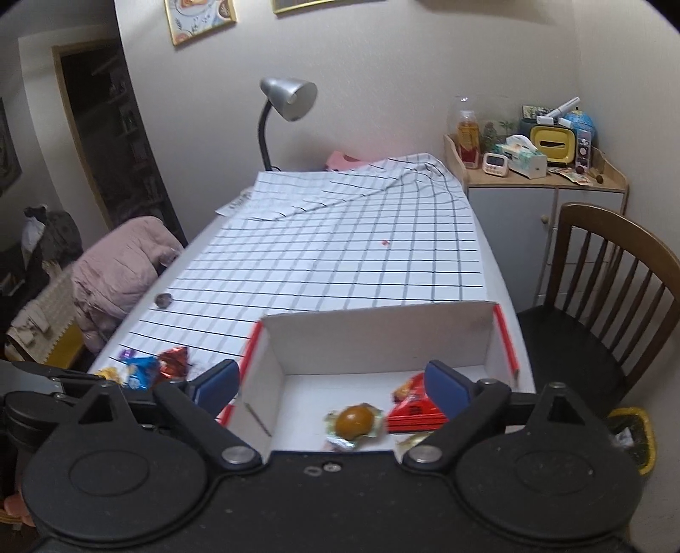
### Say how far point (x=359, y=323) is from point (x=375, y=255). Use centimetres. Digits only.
29.9

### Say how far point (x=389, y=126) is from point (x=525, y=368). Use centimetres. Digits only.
97.7

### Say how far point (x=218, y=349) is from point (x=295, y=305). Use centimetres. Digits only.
15.6

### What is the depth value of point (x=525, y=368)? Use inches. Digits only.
13.7

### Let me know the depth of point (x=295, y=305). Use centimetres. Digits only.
55.6

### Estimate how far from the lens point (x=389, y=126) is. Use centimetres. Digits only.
103.2

